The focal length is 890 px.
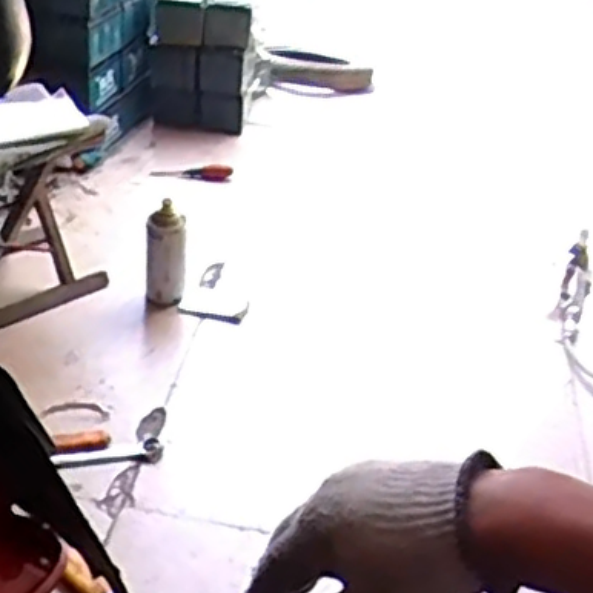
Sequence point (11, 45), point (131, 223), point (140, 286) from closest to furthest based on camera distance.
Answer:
point (11, 45) < point (140, 286) < point (131, 223)

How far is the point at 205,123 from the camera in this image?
6.594 ft

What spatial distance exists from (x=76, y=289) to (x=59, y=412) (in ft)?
1.016

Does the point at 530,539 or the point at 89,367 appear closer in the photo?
the point at 530,539

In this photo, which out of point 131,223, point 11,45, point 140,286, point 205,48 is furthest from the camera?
point 205,48

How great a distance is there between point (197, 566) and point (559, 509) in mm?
697

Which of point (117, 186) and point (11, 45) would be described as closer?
point (11, 45)

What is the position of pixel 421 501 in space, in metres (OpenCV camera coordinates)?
(0.063, 0.103, 0.454)

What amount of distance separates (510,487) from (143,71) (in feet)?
5.557

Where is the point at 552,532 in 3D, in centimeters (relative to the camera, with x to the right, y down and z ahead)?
(12.0, 11.0, 42.3)

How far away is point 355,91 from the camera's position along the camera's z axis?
7.875 ft

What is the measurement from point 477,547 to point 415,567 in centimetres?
3.5

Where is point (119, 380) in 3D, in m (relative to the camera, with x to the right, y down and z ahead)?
(-0.258, 0.121, 1.314)

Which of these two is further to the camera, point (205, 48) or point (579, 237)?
point (205, 48)

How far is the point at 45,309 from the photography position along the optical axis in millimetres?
1417

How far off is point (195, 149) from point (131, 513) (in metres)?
1.081

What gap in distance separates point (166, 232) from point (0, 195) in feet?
1.461

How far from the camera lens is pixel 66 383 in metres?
1.299

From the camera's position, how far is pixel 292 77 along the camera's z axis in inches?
93.00

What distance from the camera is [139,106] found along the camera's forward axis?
1.989 meters

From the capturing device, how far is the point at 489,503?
439mm

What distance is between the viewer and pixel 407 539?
0.449 m

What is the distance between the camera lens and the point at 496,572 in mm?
432
